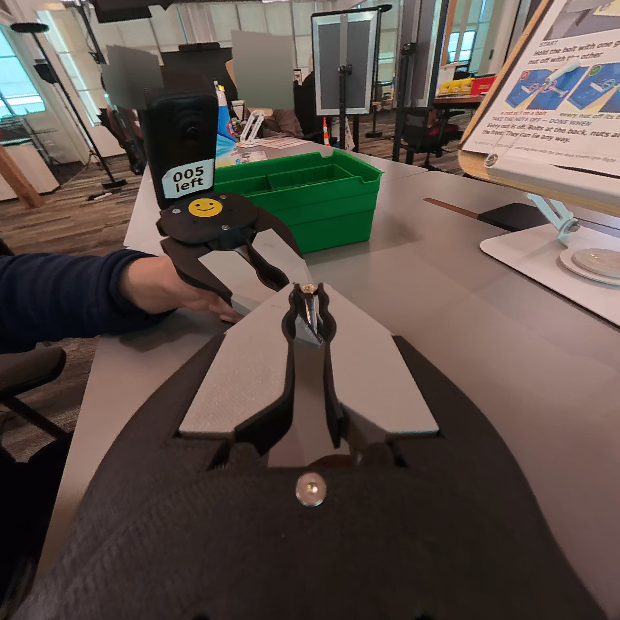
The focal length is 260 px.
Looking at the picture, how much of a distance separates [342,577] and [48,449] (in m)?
0.551

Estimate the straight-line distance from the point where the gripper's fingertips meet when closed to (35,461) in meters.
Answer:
0.502

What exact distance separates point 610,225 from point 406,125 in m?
2.952

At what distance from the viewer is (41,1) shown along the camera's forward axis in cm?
415.5

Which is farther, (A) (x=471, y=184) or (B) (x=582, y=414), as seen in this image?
(A) (x=471, y=184)

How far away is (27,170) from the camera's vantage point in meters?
3.939

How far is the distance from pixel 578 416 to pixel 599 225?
0.376m

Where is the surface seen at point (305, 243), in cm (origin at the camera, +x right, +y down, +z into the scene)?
(-0.6, -10.1, 39.6)

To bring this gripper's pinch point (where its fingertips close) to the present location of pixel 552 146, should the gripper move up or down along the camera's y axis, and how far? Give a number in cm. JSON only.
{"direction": "up", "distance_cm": 13.7}

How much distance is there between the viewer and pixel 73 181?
4804mm

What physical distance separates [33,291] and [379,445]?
0.370 m

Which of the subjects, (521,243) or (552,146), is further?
(521,243)

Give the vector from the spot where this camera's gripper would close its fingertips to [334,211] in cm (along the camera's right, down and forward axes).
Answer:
(3.5, -12.5, 21.6)

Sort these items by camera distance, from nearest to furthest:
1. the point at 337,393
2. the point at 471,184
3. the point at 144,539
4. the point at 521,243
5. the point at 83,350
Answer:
the point at 144,539, the point at 337,393, the point at 521,243, the point at 471,184, the point at 83,350

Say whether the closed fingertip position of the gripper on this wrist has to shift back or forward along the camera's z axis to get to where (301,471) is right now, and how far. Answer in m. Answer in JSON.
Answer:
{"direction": "back", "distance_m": 0.101}

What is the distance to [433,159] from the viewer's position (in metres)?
3.568

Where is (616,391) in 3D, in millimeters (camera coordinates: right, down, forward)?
(234, 62, 198)

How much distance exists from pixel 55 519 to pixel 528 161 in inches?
18.49

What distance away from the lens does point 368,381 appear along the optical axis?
3.03 inches

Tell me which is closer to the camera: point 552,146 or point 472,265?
point 552,146

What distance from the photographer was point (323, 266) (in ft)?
1.239

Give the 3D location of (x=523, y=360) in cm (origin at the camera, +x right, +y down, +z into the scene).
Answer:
(18.6, 4.4, 22.6)

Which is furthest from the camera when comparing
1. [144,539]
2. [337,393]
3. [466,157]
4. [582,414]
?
[466,157]

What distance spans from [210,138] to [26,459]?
1443 millimetres

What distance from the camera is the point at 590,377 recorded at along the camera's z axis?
8.22 inches

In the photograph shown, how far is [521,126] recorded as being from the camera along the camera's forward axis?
0.266 metres

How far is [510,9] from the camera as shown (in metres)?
4.505
